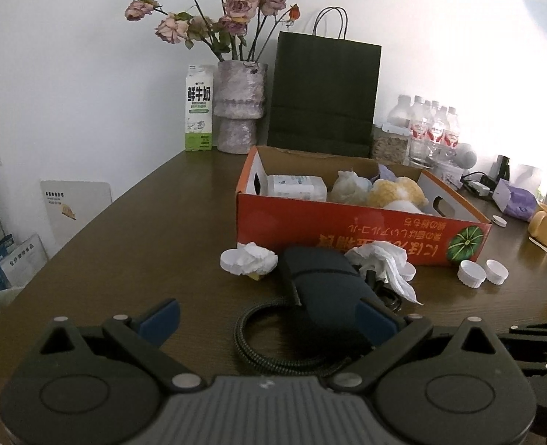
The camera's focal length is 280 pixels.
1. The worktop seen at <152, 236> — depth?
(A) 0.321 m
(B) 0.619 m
(A) 0.321 m
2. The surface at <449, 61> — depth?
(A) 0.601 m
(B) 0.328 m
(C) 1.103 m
(A) 0.601 m
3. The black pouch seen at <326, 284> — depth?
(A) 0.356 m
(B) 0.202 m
(B) 0.202 m
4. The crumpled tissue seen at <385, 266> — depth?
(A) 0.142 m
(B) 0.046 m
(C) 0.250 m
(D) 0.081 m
(C) 0.250 m
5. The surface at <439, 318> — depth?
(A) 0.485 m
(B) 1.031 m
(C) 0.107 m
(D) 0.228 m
(D) 0.228 m
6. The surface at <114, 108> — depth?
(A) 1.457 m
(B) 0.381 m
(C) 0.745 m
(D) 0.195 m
(C) 0.745 m
